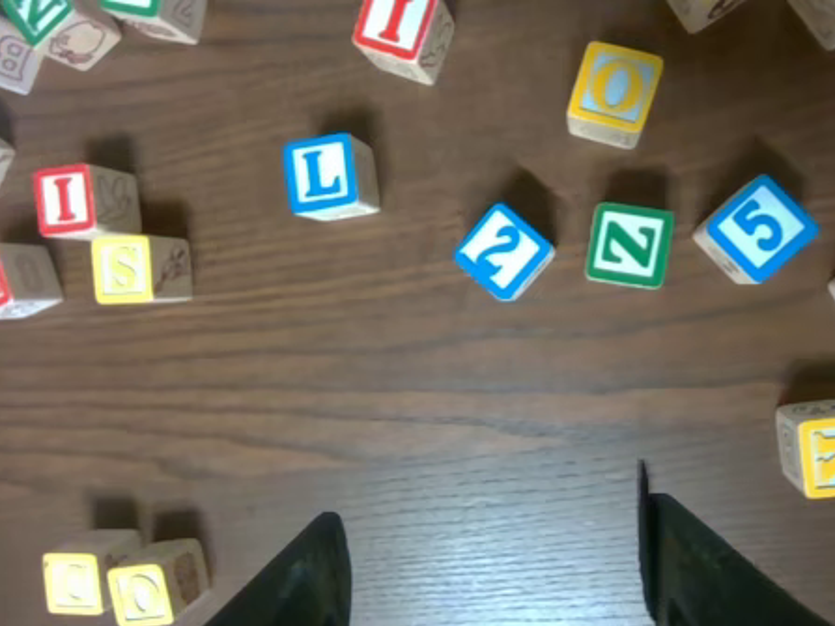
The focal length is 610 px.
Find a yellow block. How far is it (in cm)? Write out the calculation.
Position in the image: (122, 268)
Edges: (120, 237), (125, 304)
Span in pixels = sqrt((125 - 120)^2 + (304 - 237)^2) = 67 px
Physical span ≈ 3.0 cm
Distance from the camera = focal length * physical span / span in pixels = 610 * 3.0 / 67 = 27.3 cm
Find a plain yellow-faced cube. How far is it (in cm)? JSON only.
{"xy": [159, 582], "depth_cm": 28.2}
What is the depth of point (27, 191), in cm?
31.4
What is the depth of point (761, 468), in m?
0.261
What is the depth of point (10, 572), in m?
0.334
